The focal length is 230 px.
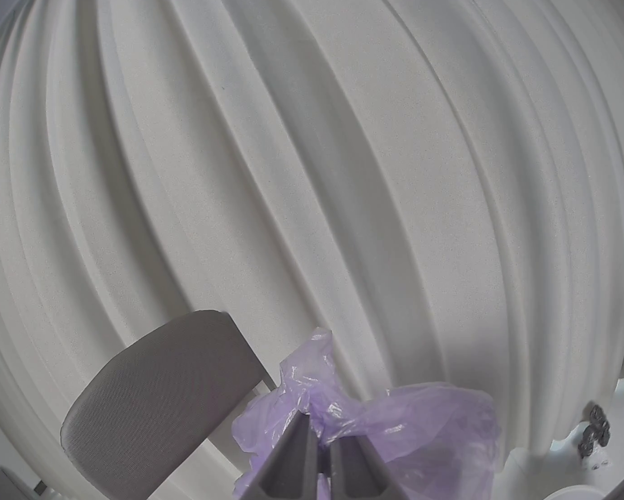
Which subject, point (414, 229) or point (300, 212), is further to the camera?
point (414, 229)

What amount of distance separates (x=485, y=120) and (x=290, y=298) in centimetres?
47.4

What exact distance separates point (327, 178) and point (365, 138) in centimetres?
13.3

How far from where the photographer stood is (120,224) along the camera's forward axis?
388 millimetres

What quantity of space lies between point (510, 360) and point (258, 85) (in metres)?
0.612

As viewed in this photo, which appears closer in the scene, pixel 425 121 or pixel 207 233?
pixel 425 121

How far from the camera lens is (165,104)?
0.363m

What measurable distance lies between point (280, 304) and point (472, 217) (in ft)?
1.151

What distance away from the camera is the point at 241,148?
424 mm

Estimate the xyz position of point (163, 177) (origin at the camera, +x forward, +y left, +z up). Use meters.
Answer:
(0.379, 0.267, 0.138)

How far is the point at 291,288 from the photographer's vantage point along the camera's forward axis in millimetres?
431

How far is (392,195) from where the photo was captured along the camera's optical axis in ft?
1.256

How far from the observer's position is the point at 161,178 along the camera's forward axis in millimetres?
380

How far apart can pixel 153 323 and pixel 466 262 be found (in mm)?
575

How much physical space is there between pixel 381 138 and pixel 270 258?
27.8 centimetres

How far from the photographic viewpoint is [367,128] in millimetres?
368

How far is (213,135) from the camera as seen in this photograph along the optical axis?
398 mm

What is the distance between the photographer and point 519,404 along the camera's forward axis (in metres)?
0.385

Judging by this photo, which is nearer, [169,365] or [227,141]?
[169,365]

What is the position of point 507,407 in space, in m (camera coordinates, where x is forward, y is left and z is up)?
(0.333, -0.424, -0.321)

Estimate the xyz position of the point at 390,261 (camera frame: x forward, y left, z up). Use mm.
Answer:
(353, -122, -17)
